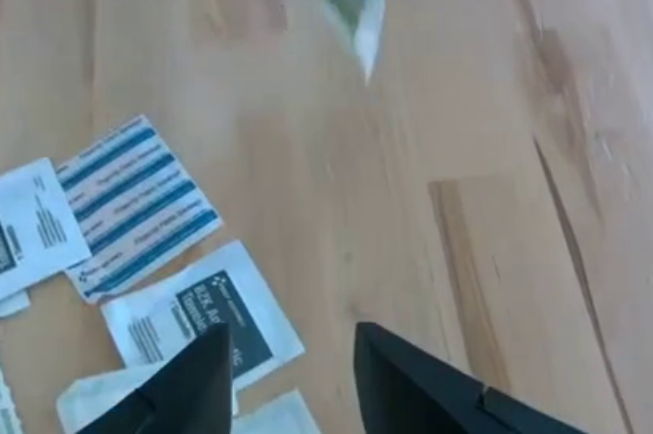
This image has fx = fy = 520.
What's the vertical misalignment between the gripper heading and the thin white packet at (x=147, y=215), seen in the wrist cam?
Up 0.1 in
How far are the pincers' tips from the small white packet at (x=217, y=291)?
3.2 in
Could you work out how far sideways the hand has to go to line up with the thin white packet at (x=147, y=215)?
Left 2.1 in
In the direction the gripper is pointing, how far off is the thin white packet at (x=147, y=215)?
3.8 in
